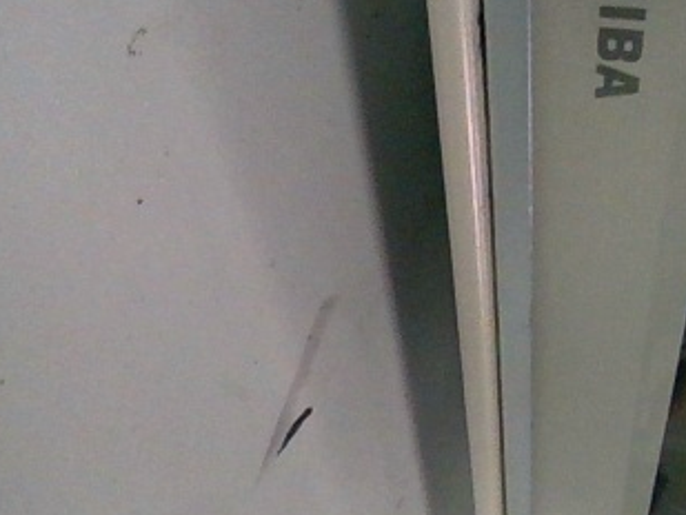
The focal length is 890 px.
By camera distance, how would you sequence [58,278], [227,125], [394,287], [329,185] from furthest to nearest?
[394,287] → [329,185] → [227,125] → [58,278]

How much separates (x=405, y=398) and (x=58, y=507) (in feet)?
0.423

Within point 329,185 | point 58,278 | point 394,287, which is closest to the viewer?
point 58,278

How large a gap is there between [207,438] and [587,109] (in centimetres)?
8.4

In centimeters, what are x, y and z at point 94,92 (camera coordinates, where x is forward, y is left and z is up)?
(11.7, 3.3, 2.2)

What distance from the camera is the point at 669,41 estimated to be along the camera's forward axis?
12.8 cm

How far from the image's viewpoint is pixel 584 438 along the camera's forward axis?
0.620ft

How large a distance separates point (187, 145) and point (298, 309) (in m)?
0.054

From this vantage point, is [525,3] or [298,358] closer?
[525,3]

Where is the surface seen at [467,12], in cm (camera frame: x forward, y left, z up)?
(13.4, -1.7, 3.4)

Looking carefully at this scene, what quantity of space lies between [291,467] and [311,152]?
0.234ft

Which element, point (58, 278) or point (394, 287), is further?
point (394, 287)

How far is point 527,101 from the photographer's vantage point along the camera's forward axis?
142 mm

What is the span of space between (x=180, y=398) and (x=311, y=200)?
4.7cm

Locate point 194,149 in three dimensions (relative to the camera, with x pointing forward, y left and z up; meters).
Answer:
(0.138, 0.023, 0.017)

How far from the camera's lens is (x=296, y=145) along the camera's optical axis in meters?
0.164

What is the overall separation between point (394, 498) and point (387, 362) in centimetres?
5.4

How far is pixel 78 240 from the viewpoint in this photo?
4.71 inches

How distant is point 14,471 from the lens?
0.117 m

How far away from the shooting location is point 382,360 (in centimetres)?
22.3

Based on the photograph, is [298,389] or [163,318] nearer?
[163,318]

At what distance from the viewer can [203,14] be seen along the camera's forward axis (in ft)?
0.439

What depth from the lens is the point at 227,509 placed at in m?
0.175
